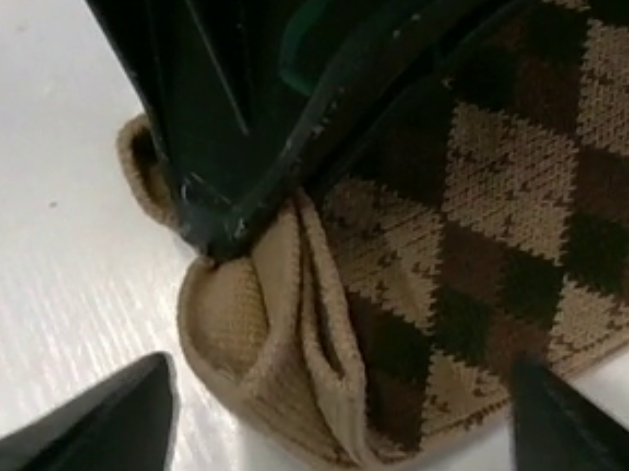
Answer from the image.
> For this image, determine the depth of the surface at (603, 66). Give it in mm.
158 millimetres
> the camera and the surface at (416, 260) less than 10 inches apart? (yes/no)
yes
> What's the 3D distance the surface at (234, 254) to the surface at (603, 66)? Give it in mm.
76 millimetres
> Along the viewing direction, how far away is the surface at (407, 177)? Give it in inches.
6.5 inches
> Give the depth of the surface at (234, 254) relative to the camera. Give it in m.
0.148 metres
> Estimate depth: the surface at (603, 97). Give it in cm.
15.8 centimetres
